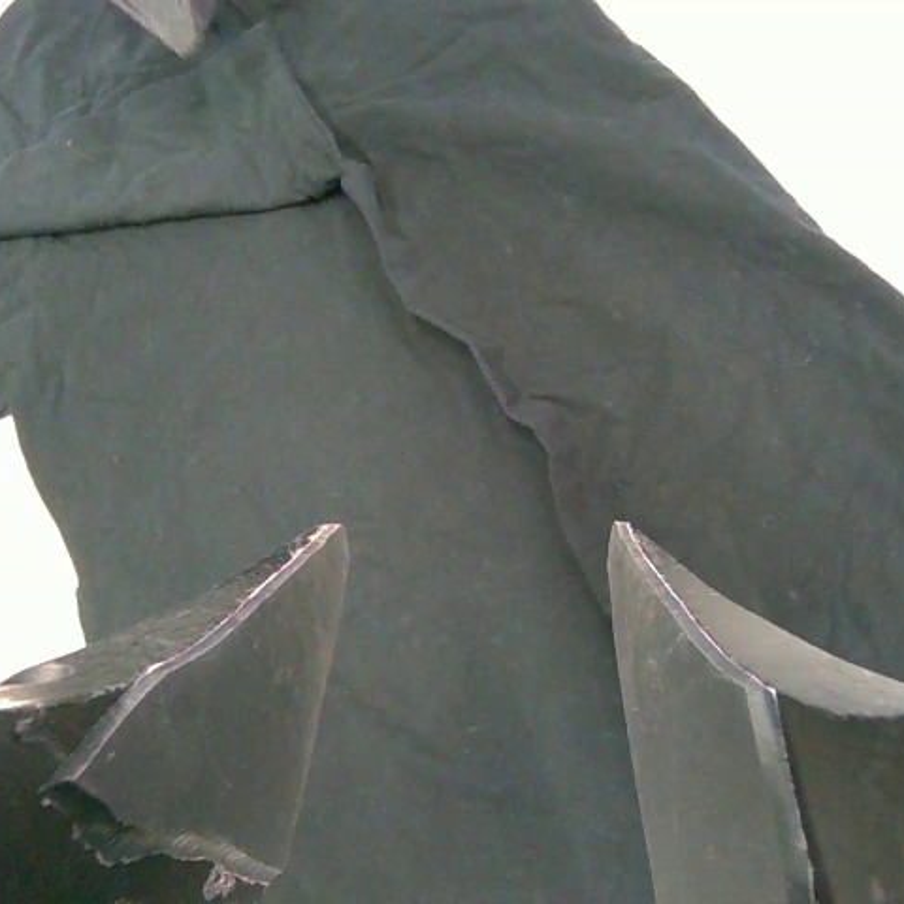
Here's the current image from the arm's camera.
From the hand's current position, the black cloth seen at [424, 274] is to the left.
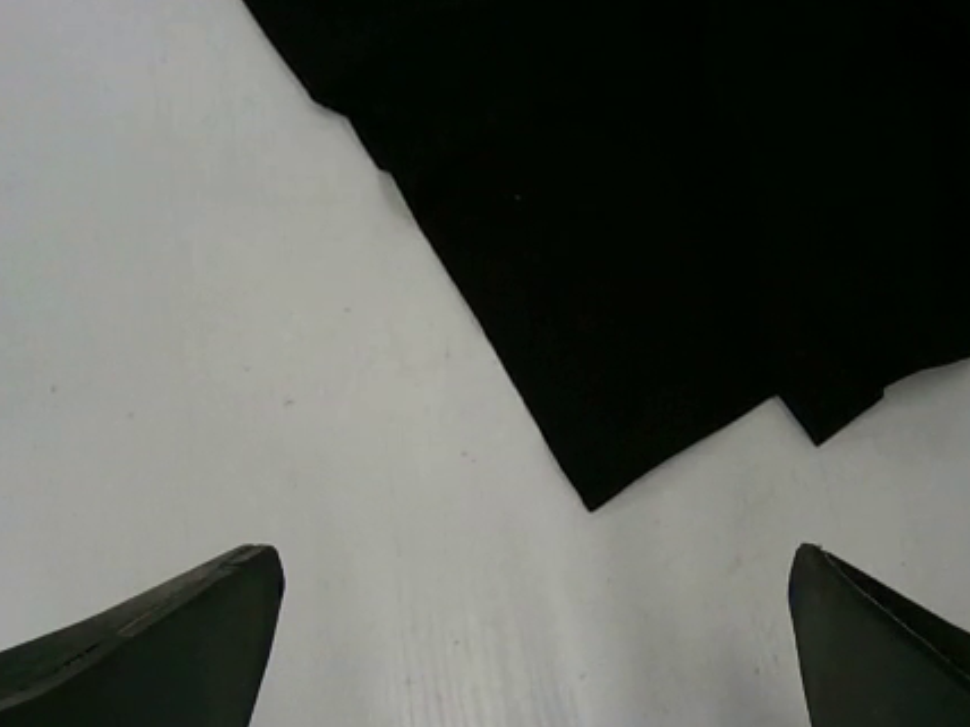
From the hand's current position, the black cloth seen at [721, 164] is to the right.
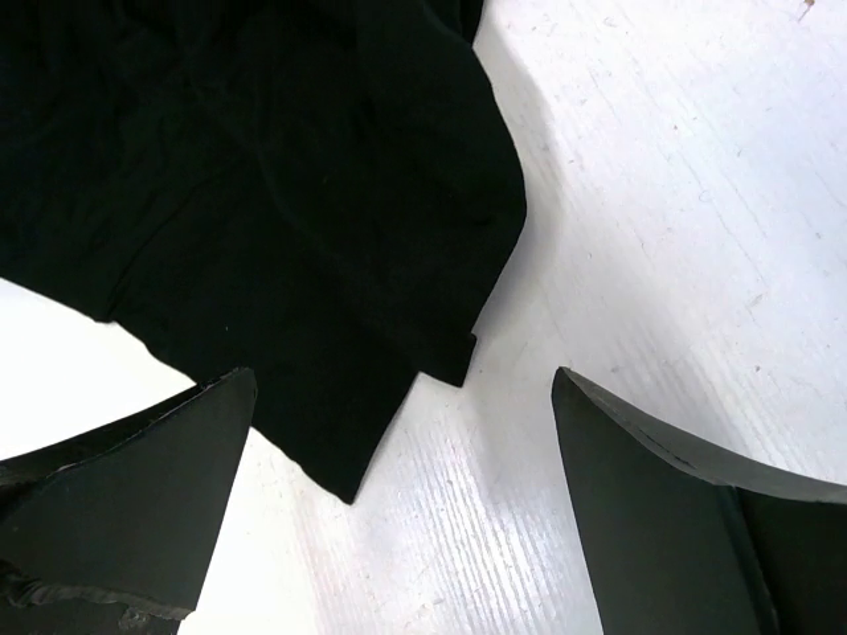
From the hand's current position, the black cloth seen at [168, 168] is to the left.
